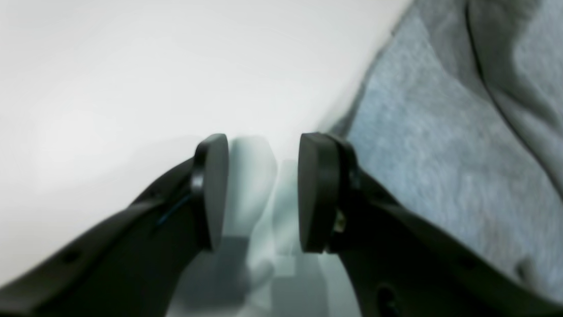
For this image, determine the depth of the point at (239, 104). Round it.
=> 15cm
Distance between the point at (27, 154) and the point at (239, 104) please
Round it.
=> 10cm
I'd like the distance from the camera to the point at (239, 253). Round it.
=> 15cm
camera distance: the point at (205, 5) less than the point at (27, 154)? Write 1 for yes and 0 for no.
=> 0
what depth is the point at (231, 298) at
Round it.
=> 15cm
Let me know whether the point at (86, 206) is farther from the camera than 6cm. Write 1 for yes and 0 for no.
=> 1
